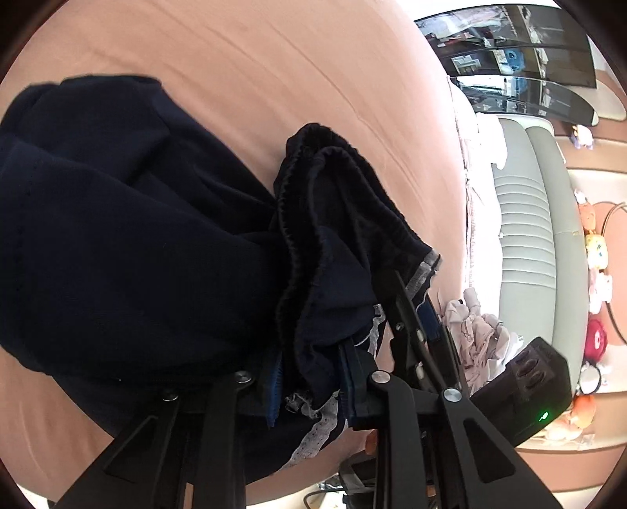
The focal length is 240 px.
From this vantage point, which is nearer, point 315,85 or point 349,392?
point 349,392

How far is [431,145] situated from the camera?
380 millimetres

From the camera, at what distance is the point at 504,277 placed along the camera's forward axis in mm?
796

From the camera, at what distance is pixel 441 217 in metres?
0.400

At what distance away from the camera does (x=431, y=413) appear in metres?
0.061

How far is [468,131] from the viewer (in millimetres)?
701

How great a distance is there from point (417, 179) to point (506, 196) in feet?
3.220

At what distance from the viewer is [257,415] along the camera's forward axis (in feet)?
0.203

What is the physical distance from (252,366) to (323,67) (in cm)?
25.3

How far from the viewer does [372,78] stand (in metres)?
0.237

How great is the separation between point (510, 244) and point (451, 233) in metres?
0.694

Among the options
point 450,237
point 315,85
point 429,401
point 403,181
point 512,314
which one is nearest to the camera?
point 429,401

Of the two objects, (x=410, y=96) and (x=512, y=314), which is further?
(x=512, y=314)

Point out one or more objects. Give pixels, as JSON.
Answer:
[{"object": "pink bed sheet", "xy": [274, 59]}]

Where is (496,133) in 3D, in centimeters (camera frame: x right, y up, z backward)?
(93.1, 66.3, -78.8)

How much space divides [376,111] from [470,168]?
25.70 inches

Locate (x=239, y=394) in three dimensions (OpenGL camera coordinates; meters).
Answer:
(-0.024, -0.043, -0.068)

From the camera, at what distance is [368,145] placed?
228mm
